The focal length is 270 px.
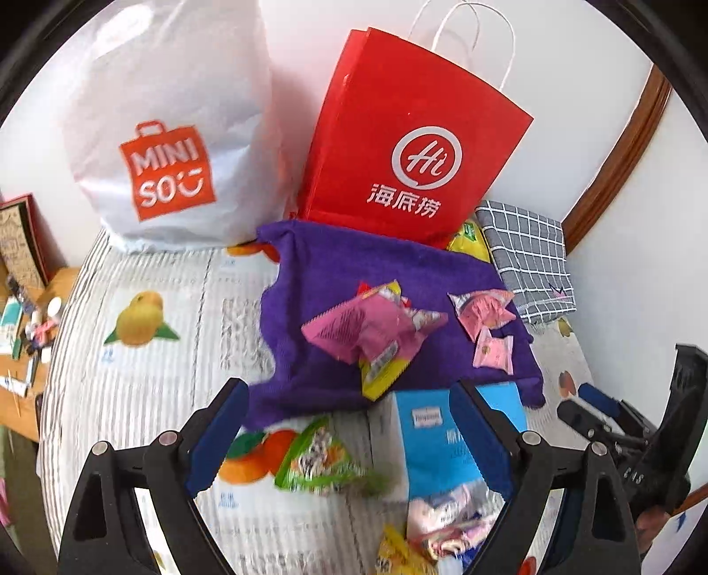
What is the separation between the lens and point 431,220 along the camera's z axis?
34.4 cm

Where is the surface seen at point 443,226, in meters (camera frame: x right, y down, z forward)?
(0.131, -0.114, 0.354)

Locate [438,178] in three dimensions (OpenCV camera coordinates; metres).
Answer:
(0.106, -0.153, 0.285)

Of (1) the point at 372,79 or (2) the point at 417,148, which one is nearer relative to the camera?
(1) the point at 372,79

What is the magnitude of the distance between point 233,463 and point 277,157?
28.8 centimetres

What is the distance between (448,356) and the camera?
306mm

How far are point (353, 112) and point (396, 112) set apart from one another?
0.139 ft

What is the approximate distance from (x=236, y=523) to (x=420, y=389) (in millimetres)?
217

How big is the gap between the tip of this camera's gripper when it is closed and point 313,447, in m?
0.089

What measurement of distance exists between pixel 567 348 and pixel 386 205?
0.467 m

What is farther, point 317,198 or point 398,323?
point 317,198

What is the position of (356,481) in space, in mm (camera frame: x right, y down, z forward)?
(5, 116, 154)

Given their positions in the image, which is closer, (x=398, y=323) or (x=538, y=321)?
(x=398, y=323)

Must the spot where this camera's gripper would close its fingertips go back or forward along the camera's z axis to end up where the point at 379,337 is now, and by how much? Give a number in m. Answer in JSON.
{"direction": "forward", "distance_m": 0.088}

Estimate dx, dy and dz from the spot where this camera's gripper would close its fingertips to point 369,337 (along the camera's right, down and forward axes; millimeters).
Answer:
(16, -10, 89)

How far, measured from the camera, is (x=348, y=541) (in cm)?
16.3

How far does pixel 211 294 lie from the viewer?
25.7 centimetres

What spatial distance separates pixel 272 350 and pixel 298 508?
134mm

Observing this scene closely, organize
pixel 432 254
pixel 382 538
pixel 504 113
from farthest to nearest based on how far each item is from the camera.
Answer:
1. pixel 432 254
2. pixel 504 113
3. pixel 382 538

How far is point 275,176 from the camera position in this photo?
26.0 centimetres

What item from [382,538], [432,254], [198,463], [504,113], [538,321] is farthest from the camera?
[538,321]

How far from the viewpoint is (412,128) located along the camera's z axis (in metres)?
0.229

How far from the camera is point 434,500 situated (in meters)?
0.190

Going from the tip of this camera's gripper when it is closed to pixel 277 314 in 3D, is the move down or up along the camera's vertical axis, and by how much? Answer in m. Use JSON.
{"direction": "up", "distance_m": 0.029}

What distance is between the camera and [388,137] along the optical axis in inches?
9.31

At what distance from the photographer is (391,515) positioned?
187 millimetres

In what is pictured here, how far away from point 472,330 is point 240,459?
0.962 ft
